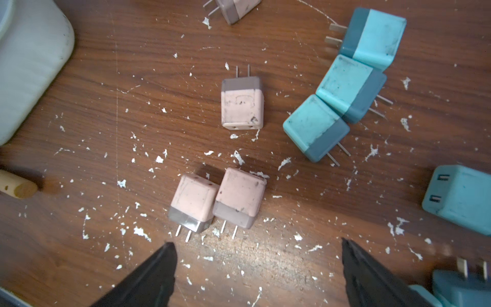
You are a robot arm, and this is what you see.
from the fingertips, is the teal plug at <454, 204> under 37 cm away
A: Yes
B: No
A: Yes
